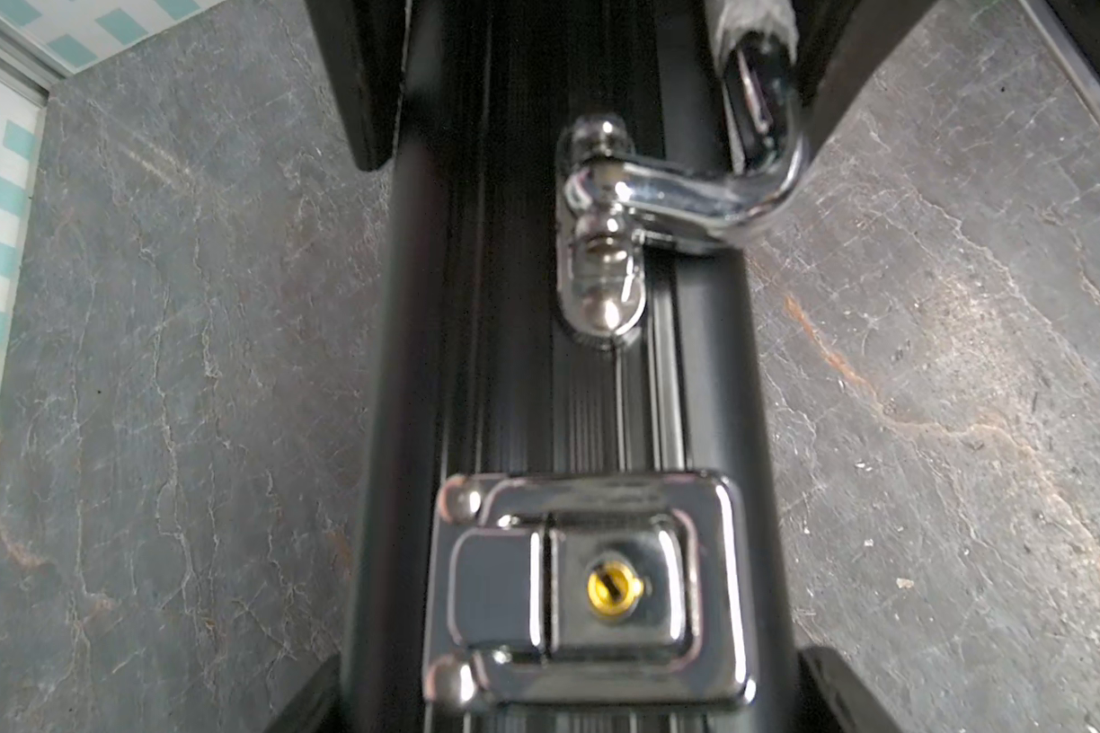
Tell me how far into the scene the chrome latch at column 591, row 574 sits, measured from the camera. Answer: roughly 72 mm
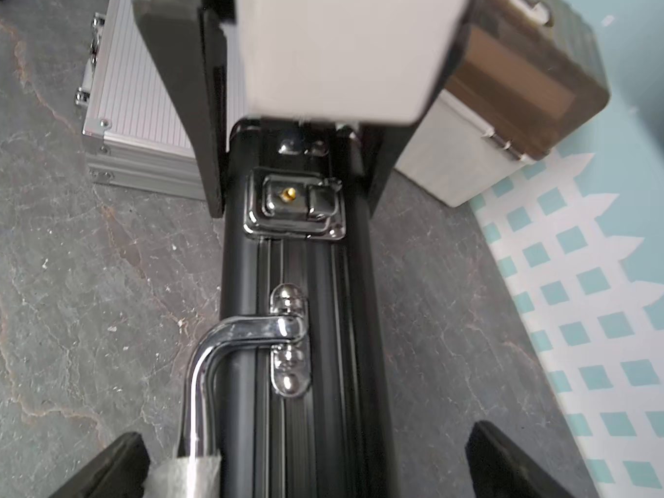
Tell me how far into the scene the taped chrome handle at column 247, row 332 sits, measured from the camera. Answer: roughly 104 mm
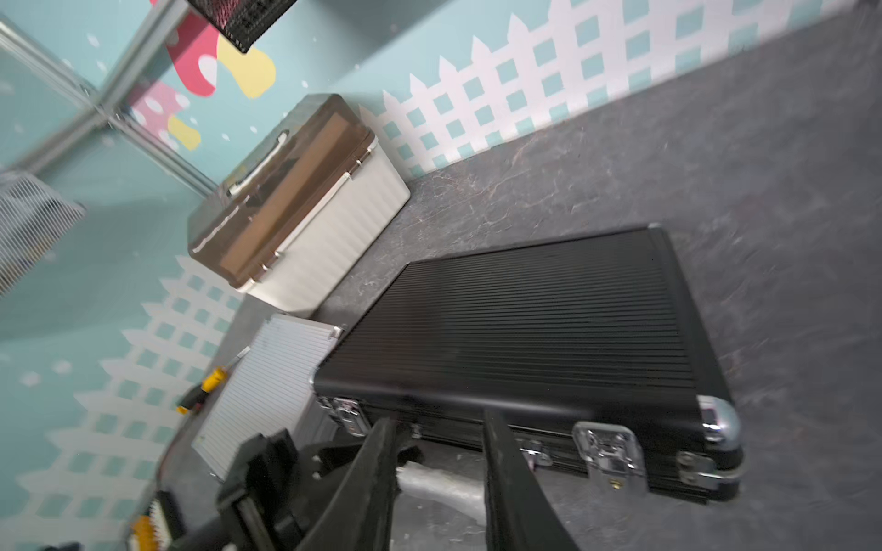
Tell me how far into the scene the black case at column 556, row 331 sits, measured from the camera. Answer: roughly 230 mm
